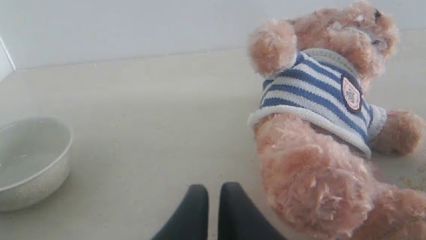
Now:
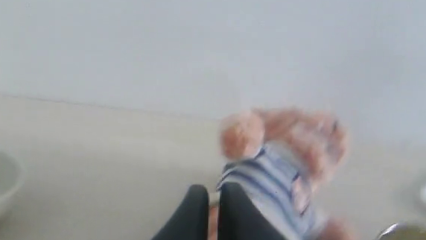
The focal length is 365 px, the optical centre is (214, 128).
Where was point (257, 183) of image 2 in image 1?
[300, 91]
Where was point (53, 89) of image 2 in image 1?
[82, 51]
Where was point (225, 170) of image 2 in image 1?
[264, 87]
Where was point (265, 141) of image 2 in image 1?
[301, 48]
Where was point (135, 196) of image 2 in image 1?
[182, 134]
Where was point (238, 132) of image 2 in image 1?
[267, 41]
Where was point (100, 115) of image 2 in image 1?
[132, 65]
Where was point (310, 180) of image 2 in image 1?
[360, 75]
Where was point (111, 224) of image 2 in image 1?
[165, 164]
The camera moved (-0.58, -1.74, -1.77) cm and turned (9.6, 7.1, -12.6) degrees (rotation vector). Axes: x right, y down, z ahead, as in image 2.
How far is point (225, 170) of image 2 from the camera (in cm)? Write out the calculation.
Same point in image 1: (264, 87)
Lens distortion: small
Without the rotation = (264, 87) rotated by (-9.6, -7.1, 12.6) degrees = (220, 155)
Disparity in y = 155 - 170 = -15 px
Pixels from centre = 155 - 128 = 27 px
Depth = (focal length * move down - pixels from centre * move ahead) / disparity = (365 * (-1.74) - 27 * (-1.77)) / (-15) = (-635.1 - (-47.79)) / (-15) = -587.31 / (-15) = 39.2 cm
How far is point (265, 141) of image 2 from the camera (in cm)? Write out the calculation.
Same point in image 1: (301, 48)
Lens distortion: small
Without the rotation = (301, 48) rotated by (-9.6, -7.1, 12.6) degrees = (262, 126)
Disparity in y = 126 - 141 = -15 px
Pixels from centre = 126 - 128 = -2 px
Depth = (focal length * move down - pixels from centre * move ahead) / disparity = (365 * (-1.74) - (-2) * (-1.77)) / (-15) = (-635.1 - 3.54) / (-15) = -638.64 / (-15) = 42.6 cm
